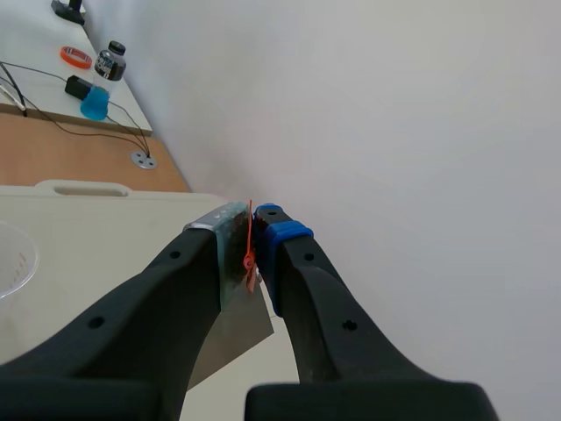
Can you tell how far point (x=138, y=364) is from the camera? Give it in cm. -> 6.7 cm
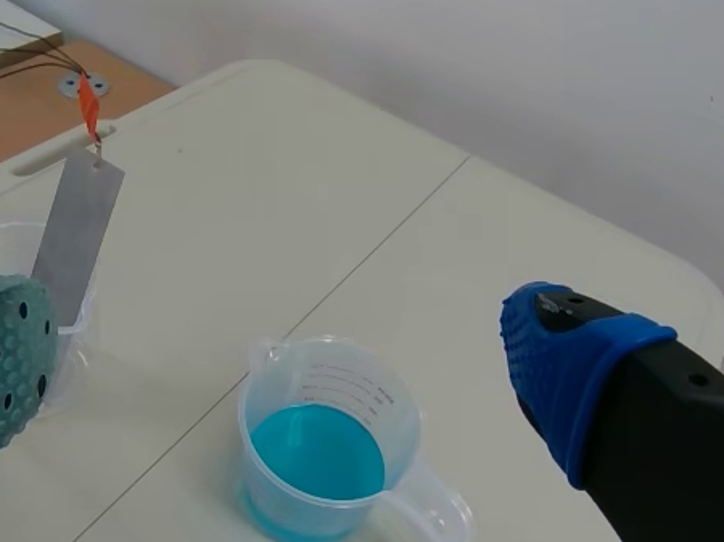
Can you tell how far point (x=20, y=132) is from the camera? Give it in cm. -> 84.9 cm
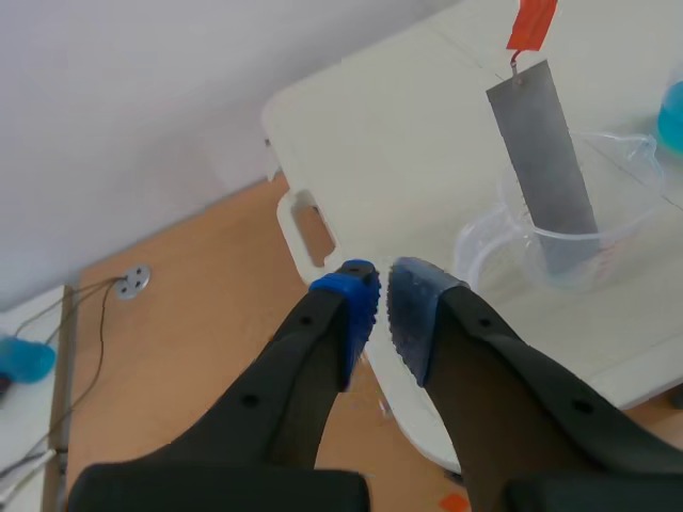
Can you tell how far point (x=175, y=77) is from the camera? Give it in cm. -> 65.5 cm
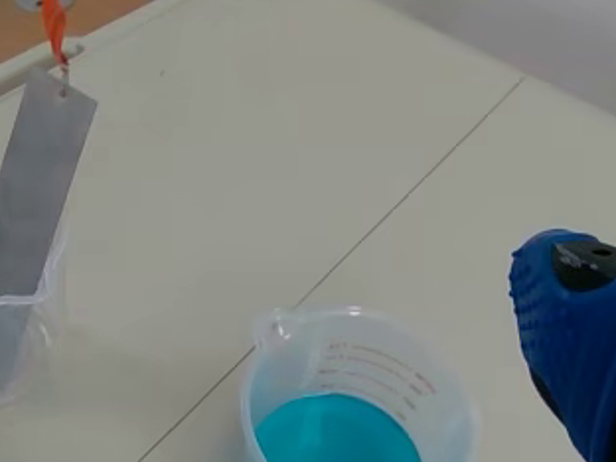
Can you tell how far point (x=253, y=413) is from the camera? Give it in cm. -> 31.7 cm
